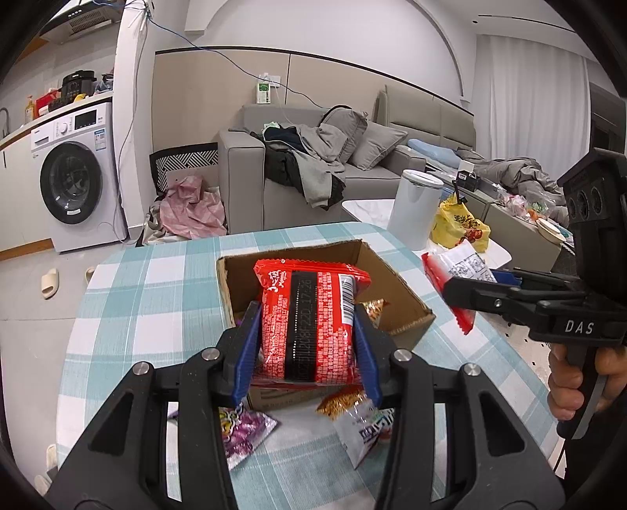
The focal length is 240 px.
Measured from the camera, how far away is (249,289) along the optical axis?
316 mm

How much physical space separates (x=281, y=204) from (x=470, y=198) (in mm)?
1063

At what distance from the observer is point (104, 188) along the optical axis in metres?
1.003

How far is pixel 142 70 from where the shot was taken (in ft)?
2.957

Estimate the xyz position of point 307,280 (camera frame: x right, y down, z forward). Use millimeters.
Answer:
(0, 17, 116)

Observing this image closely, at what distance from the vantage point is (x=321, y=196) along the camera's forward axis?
4.229ft

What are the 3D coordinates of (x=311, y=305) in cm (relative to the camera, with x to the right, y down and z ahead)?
(0.2, 2.7, 10.6)

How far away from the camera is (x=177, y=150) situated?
5.206 ft

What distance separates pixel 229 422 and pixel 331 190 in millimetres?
1292

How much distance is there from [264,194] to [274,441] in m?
1.187

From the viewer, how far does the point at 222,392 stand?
0.202 feet

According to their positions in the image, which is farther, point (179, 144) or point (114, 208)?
point (179, 144)

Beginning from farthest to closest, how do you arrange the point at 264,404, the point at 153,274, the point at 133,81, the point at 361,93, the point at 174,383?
1. the point at 361,93
2. the point at 133,81
3. the point at 153,274
4. the point at 264,404
5. the point at 174,383

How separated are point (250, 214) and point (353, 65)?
70.34 inches

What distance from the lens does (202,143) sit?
1679mm

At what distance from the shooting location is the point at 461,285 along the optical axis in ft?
0.429

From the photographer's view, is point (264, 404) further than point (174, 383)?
Yes

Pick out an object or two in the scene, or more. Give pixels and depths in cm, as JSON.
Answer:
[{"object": "red noodle packet", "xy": [310, 326], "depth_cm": 9.9}, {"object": "open cardboard box", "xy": [408, 302], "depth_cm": 26.6}, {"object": "checked tablecloth", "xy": [157, 298], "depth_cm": 34.9}, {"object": "purple snack bag", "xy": [243, 428], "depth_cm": 18.4}]
